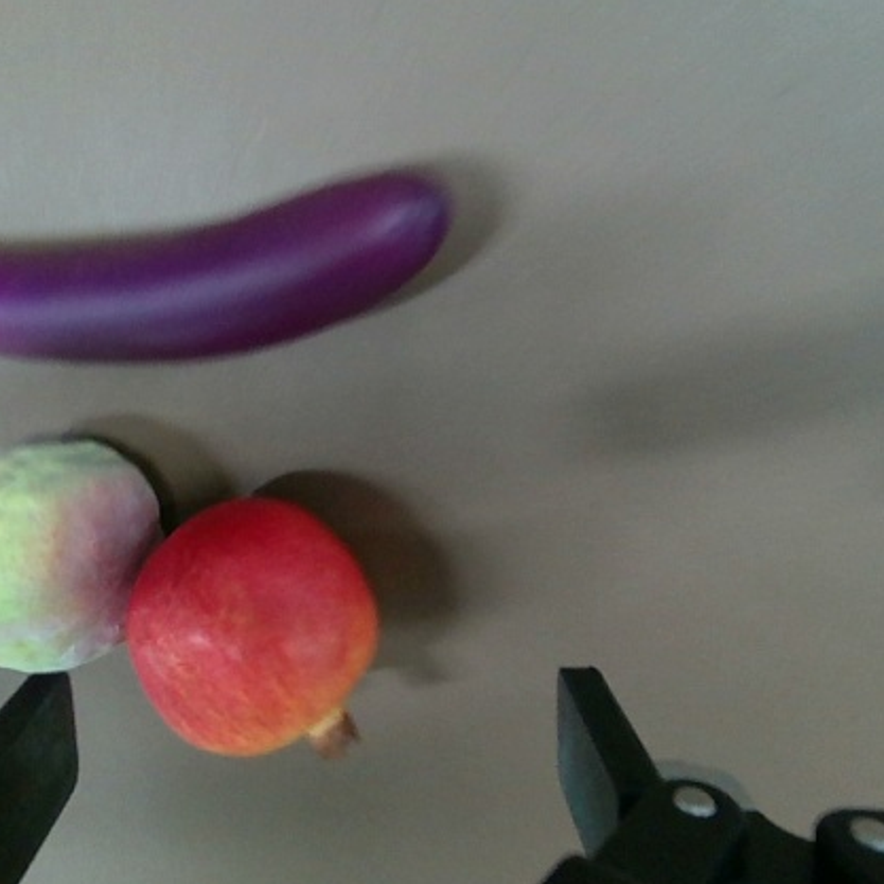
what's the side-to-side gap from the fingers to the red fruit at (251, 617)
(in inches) My estimate is 0.9 in left.
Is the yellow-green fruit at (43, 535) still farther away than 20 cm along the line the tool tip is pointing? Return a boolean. False
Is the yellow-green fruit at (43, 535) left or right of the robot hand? Easy: left.
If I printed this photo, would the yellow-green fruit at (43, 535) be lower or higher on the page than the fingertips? In the photo, the yellow-green fruit at (43, 535) appears higher than the fingertips.
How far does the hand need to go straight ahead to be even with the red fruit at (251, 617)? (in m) 0.065 m from the fingertips.
